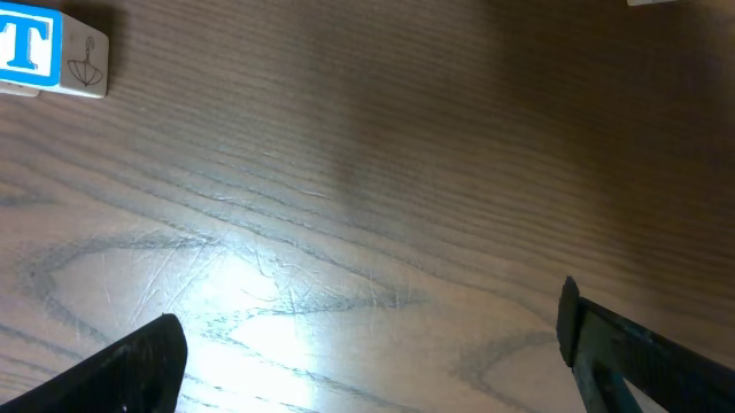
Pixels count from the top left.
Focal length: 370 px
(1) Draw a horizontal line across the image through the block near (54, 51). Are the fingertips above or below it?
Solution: below
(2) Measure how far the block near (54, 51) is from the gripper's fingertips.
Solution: 165 mm
